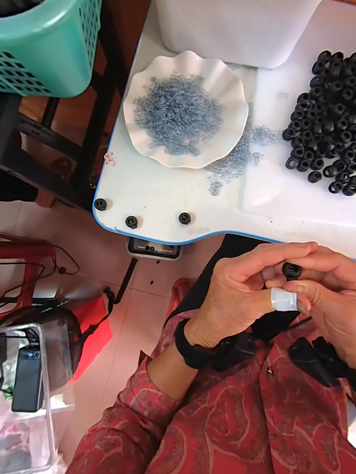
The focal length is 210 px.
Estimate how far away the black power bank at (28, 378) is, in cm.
56.5
